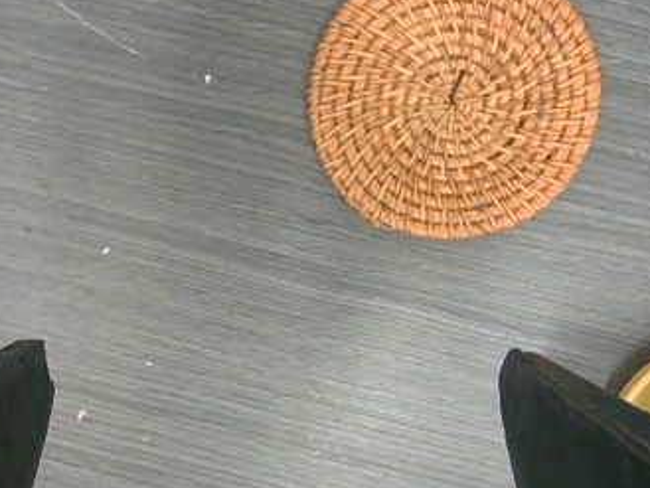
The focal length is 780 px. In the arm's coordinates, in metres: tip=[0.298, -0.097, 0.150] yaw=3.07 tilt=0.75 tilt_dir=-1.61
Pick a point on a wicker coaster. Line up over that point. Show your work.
Wicker coaster: at (457, 70)
Going straight down, the gripper lands at: (288, 273)
Error right in the image ≈ 0.057 m
Error up in the image ≈ 0.071 m
Image right, in the arm's axes = (cos(yaw), sin(yaw)) = (cos(3.07), sin(3.07)) = (-0.997, 0.072)
Image up, in the arm's axes = (-sin(yaw), cos(yaw)) = (-0.072, -0.997)
Move = error right · image right + error up · image up = 0.057 · (-0.997, 0.072) + 0.071 · (-0.072, -0.997) = (-0.062, -0.067) m
Goal = tip + move = (0.298, -0.097) + (-0.062, -0.067) = (0.236, -0.164) m
Distance to move = √((-0.062)² + (-0.067)²) = 0.091 m
Lined up before moving (within 0.02 m)? 0.091 ≥ 0.02, so no
